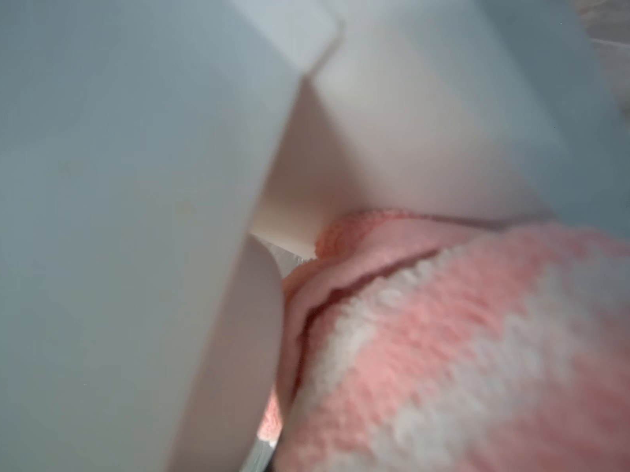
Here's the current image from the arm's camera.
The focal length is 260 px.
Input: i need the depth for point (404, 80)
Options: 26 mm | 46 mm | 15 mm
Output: 46 mm
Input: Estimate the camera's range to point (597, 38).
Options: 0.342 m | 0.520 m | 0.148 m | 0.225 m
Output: 0.148 m
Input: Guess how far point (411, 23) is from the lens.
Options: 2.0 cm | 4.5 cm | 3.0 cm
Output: 4.5 cm
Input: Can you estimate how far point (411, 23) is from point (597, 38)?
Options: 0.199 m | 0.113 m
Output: 0.199 m
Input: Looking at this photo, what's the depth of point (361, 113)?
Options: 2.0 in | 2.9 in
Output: 2.0 in
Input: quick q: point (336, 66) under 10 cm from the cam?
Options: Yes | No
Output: Yes
